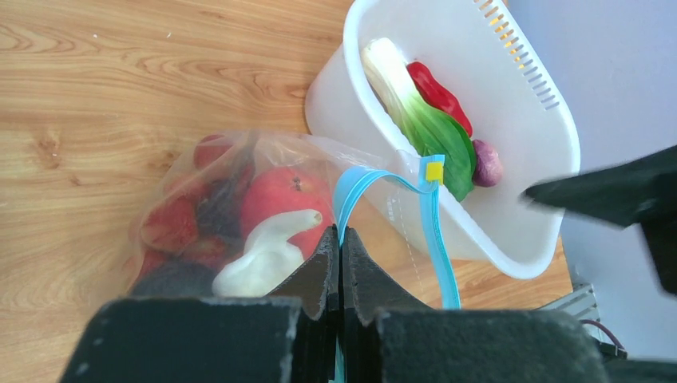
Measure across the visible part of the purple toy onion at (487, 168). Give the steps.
True span ≈ 6.4 cm
Edge pixels: (487, 187), (488, 144)
Apparent span = sqrt((488 - 487)^2 + (187 - 144)^2) = 43 px
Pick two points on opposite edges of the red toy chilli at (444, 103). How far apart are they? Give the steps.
True span ≈ 14.2 cm
Edge pixels: (407, 65), (472, 131)
Apparent span = sqrt((472 - 407)^2 + (131 - 65)^2) = 93 px
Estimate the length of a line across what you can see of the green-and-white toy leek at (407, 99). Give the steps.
True span ≈ 21.5 cm
Edge pixels: (364, 47), (471, 177)
Apparent span = sqrt((471 - 364)^2 + (177 - 47)^2) = 168 px
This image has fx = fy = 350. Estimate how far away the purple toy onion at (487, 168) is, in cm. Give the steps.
Depth = focal length * true span / apparent span = 350 * 6.4 / 43 = 52.1 cm
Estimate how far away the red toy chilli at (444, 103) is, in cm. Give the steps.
Depth = focal length * true span / apparent span = 350 * 14.2 / 93 = 53.4 cm
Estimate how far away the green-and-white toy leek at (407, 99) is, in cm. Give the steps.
Depth = focal length * true span / apparent span = 350 * 21.5 / 168 = 44.8 cm
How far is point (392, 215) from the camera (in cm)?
45.3
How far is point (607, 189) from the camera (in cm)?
14.8
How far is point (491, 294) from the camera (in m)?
0.543
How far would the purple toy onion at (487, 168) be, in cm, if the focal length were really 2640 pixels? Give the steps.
Depth = focal length * true span / apparent span = 2640 * 6.4 / 43 = 392.9 cm
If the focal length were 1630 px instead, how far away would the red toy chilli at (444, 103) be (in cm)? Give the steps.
Depth = focal length * true span / apparent span = 1630 * 14.2 / 93 = 248.9 cm
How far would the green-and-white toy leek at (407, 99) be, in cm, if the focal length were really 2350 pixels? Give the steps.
Depth = focal length * true span / apparent span = 2350 * 21.5 / 168 = 300.7 cm
